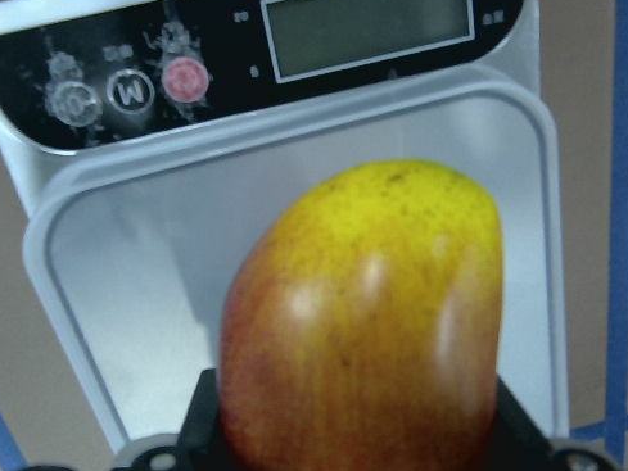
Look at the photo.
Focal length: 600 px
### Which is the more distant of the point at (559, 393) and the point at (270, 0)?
Looks like the point at (559, 393).

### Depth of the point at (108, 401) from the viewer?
0.182m.

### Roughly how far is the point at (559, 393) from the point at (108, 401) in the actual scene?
The distance is about 0.158m.

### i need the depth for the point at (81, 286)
I'd estimate 0.166m.

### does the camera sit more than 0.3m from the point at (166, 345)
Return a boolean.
False

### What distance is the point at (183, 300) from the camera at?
The depth is 0.175m.

